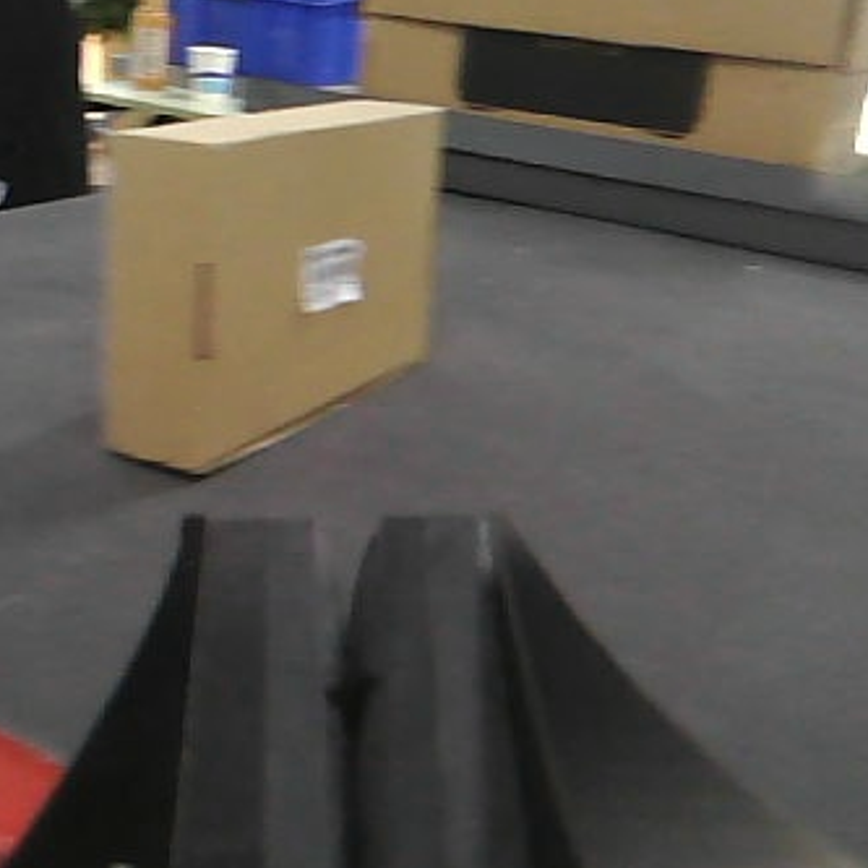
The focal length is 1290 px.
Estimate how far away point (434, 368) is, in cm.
73.9
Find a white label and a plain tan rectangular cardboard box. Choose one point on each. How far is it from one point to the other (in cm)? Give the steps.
White label: pixel (332, 274), depth ≈ 61.0 cm
Plain tan rectangular cardboard box: pixel (267, 280), depth ≈ 56.4 cm
Offset across the image ≈ 2.8 cm
Depth offset = 61.0 − 56.4 = 4.6 cm
Distance = √(offset across the image² + depth offset²) = √(2.8² + 4.6²) = 5.4 cm
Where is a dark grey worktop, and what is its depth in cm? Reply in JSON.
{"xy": [765, 434], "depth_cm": 67.7}
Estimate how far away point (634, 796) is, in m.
0.078
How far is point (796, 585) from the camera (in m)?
0.517
